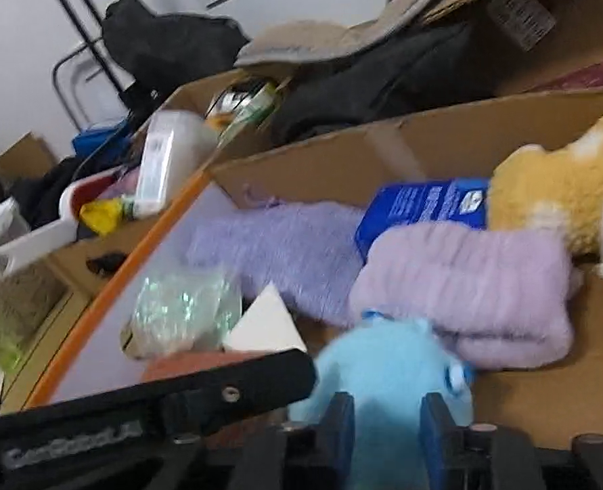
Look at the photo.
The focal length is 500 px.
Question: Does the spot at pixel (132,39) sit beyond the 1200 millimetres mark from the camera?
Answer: No.

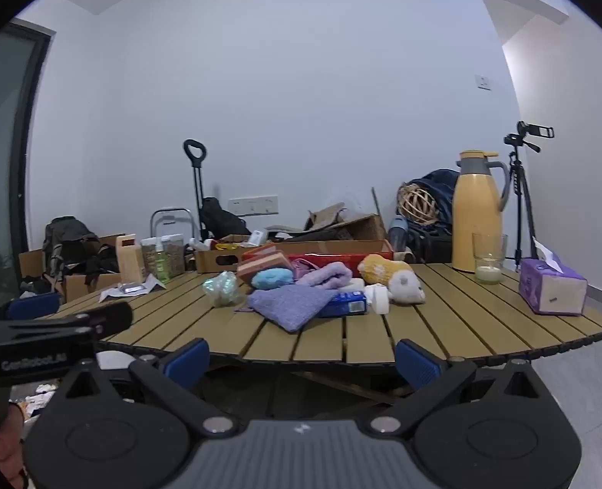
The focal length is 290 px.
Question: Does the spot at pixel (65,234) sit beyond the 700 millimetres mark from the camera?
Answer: Yes.

